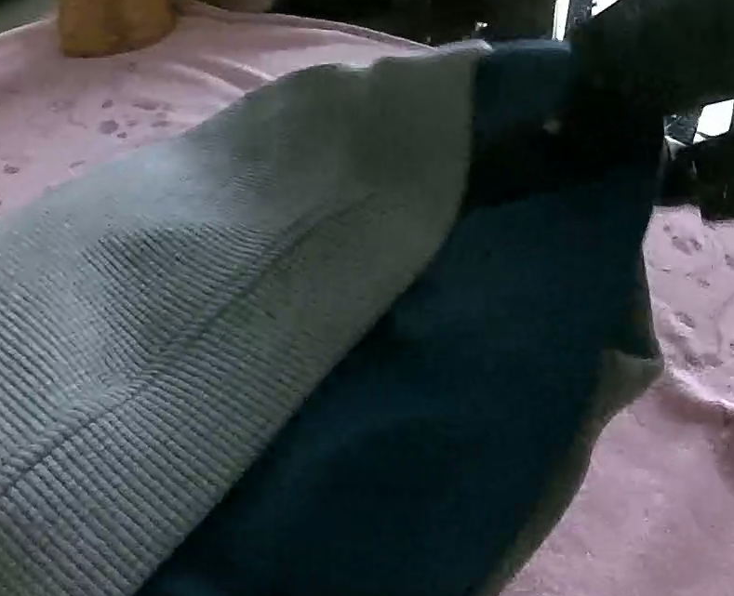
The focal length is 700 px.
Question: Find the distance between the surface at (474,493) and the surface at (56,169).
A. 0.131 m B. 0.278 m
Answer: B. 0.278 m

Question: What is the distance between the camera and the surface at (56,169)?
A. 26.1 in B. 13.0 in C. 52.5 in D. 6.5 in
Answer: B. 13.0 in

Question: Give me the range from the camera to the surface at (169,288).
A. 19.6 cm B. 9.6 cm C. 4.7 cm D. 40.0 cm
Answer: A. 19.6 cm

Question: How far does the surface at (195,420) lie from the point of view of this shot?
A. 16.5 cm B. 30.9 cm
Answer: A. 16.5 cm

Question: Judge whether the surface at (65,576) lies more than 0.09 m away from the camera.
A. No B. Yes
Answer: B. Yes

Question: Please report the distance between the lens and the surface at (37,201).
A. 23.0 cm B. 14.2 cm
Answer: A. 23.0 cm

